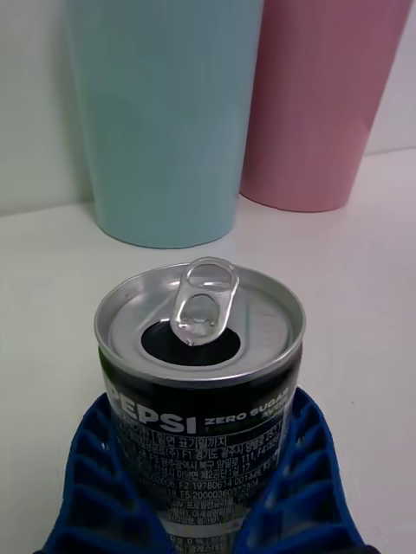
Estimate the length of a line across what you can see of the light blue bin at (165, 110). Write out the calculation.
Actual size: about 13.8 cm
Edge pixels: (83, 123), (247, 123)
Apparent size = 247 - 83 = 164 px
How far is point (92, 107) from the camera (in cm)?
26.2
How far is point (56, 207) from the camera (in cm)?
38.3
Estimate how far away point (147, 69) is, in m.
0.232
